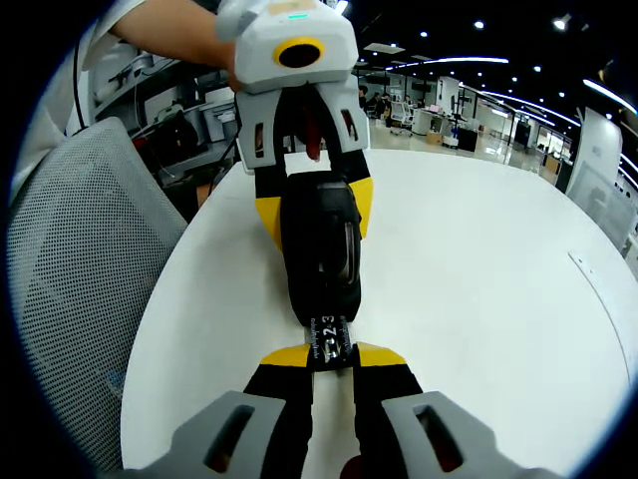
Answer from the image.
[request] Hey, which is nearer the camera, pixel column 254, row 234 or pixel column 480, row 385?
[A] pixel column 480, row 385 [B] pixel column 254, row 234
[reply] A
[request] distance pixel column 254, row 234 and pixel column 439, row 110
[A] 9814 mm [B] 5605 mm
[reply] B
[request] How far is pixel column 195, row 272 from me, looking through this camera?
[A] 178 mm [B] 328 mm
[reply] A
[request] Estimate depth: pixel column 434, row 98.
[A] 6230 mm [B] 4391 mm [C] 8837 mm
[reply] B
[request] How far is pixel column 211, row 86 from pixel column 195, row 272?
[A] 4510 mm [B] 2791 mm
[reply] B
